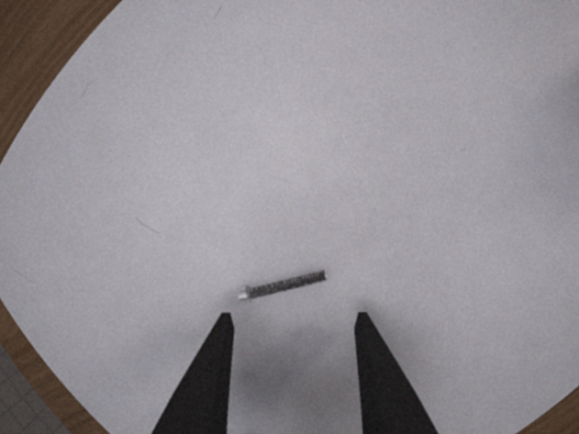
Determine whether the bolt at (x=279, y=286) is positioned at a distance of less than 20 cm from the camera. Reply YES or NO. YES.
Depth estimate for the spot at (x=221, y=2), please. 12.2 cm.
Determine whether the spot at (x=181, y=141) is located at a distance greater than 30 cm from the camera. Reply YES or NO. NO.
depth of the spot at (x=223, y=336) 11.7 cm.
